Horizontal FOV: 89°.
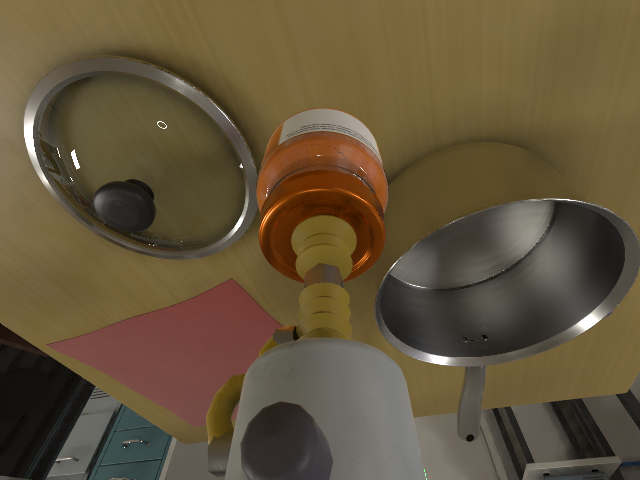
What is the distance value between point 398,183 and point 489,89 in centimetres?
9.0

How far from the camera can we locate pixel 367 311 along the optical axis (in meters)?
0.39

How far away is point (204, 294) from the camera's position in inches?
14.72

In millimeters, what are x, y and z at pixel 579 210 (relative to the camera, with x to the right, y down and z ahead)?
(201, -23, 254)

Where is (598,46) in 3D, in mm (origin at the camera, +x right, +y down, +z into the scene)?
(183, -127, 216)

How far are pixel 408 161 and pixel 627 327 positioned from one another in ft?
1.26

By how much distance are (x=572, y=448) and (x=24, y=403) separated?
1935 millimetres

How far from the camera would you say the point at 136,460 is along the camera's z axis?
4.381 feet

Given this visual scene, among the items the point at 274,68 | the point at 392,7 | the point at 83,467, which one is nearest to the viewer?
the point at 392,7

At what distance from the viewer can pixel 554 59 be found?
0.22 m

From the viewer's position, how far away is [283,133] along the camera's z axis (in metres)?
0.14

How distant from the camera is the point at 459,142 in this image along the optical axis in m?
0.26

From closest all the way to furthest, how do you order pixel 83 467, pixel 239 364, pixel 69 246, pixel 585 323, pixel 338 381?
pixel 338 381, pixel 585 323, pixel 69 246, pixel 239 364, pixel 83 467

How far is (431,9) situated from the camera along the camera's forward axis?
204mm

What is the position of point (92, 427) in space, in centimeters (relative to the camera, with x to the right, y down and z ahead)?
(-105.9, 87.3, 152.7)

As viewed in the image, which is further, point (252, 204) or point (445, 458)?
point (445, 458)

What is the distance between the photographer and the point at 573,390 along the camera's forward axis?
0.51 meters

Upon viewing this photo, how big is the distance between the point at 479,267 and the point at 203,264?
287 mm

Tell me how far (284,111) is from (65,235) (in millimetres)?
253

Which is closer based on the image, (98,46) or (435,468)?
(98,46)

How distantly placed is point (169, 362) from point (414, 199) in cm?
42.0

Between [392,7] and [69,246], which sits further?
[69,246]

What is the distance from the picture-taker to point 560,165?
0.27 metres
